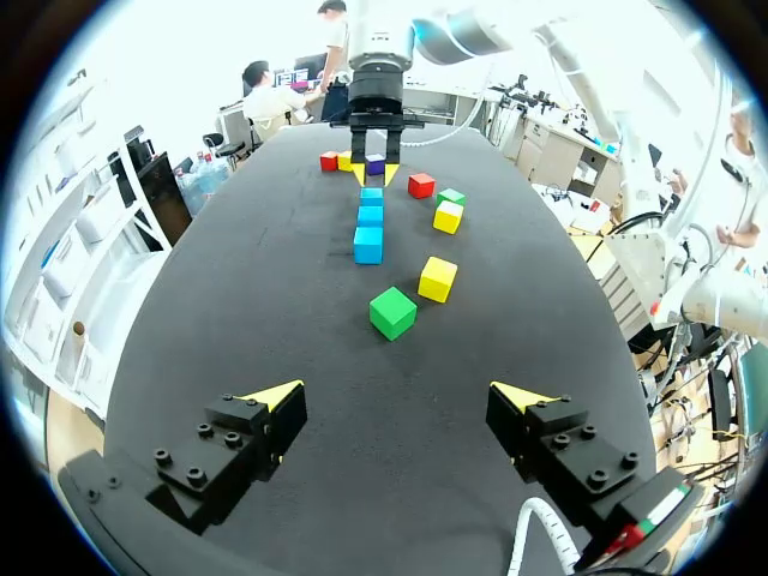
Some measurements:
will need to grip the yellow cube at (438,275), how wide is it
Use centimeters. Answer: 3.1 cm.
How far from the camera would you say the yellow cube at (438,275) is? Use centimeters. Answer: 24.6 cm.
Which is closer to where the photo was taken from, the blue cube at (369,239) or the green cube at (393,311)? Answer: The green cube.
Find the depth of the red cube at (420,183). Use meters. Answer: 0.363 m.
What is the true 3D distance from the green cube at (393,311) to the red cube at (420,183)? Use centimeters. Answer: 24.1 cm.
